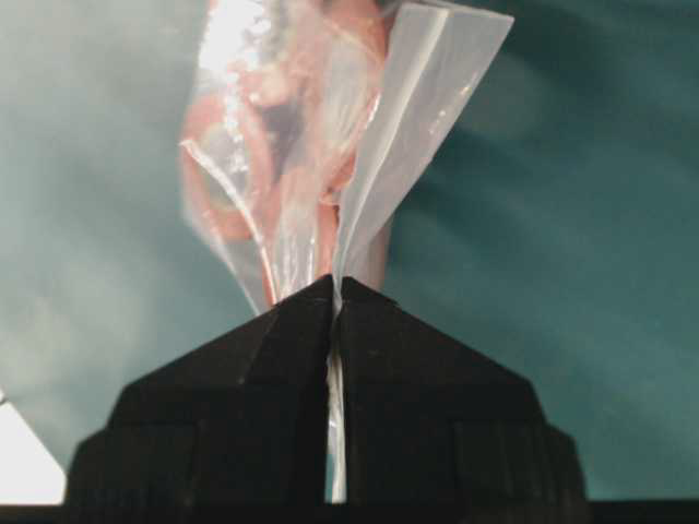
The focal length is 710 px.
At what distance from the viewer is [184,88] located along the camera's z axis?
318 mm

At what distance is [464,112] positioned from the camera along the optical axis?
0.24 m

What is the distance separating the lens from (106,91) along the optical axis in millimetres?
355

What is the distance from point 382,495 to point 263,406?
0.059 ft

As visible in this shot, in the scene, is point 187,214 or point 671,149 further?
point 187,214

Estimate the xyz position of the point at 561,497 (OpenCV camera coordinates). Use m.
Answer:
(0.024, 0.025, 0.078)

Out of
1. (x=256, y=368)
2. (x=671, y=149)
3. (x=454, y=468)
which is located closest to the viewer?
(x=454, y=468)

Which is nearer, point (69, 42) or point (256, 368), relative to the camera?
point (256, 368)

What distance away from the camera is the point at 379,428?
3.18 inches

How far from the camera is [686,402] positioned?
212 mm

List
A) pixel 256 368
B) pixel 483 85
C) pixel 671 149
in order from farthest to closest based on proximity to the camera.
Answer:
1. pixel 483 85
2. pixel 671 149
3. pixel 256 368

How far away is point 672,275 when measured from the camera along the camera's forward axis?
0.21m

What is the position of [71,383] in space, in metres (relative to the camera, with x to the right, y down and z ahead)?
(-0.170, 0.069, 0.440)

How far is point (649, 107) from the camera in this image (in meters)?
0.20

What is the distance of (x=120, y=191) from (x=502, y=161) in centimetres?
21.4

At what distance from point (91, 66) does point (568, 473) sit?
1.128ft

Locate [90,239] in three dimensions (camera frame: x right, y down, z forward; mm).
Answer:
(-141, -18, 393)

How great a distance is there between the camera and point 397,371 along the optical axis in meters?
0.10

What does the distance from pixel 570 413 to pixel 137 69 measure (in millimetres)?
246

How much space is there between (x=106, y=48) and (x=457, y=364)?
0.31m

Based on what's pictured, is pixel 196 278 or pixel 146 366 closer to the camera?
pixel 196 278

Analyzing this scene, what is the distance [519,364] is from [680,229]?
70 millimetres

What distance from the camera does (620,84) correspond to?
0.20 meters
